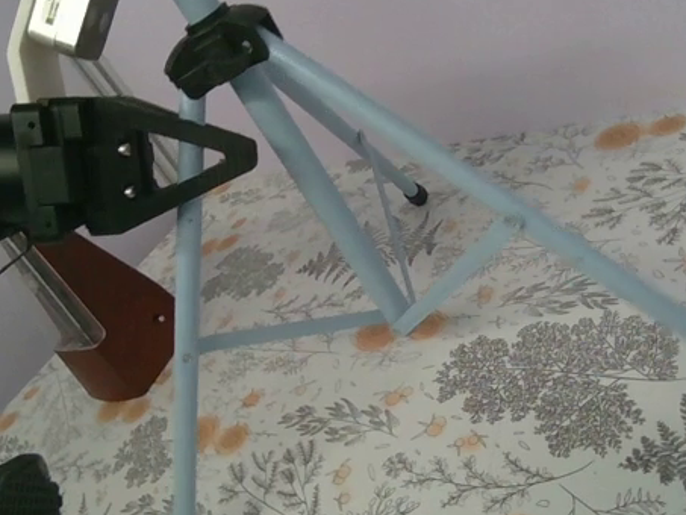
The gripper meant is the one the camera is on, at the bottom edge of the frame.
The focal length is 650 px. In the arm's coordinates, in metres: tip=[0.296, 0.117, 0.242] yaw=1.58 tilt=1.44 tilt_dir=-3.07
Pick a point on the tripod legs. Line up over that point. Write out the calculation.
Tripod legs: pixel (182, 347)
Spot straight below the gripper: below the picture
Gap right in the picture ≈ -0.180 m
Gap up in the picture ≈ 0.221 m
Picture right, in the arm's axes = (cos(yaw), sin(yaw)) = (cos(1.58), sin(1.58)) = (-0.009, 1.000)
Picture up, in the arm's axes = (-sin(yaw), cos(yaw)) = (-1.000, -0.009)
Move = gap right × picture right + gap up × picture up = -0.180 × (-0.009, 1.000) + 0.221 × (-1.000, -0.009) = (-0.219, -0.182) m
Target = tip + move = (0.296, 0.117) + (-0.219, -0.182) = (0.077, -0.065) m
Distance to move = √((-0.219)² + (-0.182)²) = 0.285 m
Lined up to begin with (within 0.02 m)? 0.285 ≥ 0.02, so no
